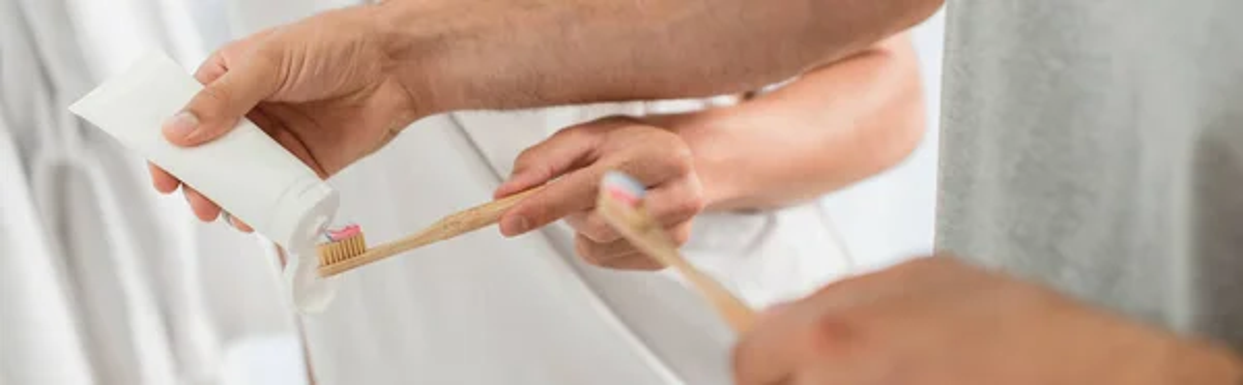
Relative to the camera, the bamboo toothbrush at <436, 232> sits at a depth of 101.1 centimetres.
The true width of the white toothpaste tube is 4.1 centimetres.
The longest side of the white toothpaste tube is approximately 14.8 centimetres.
